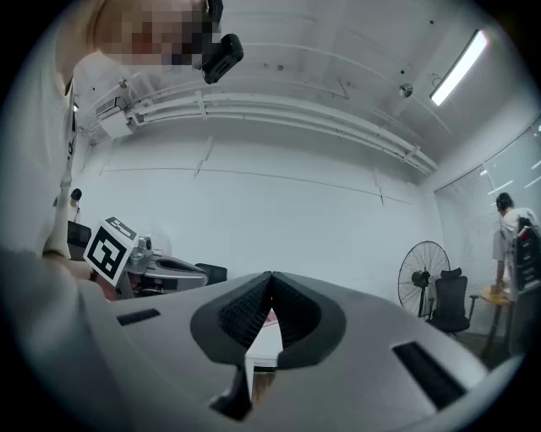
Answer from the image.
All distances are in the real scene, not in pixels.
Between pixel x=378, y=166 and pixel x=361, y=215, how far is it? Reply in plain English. Estimated: 4 feet.
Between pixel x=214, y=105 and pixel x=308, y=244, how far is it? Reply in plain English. Estimated: 7 feet.
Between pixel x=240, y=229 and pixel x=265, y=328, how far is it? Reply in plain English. Estimated: 3 feet.
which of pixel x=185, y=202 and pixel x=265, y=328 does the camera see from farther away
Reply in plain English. Probably pixel x=185, y=202.
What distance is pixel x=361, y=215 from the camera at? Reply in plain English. Close to 5 feet.
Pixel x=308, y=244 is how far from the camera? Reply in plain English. It's 4 feet away.
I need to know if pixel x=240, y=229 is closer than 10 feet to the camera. Yes
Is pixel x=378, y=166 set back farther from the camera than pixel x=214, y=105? Yes
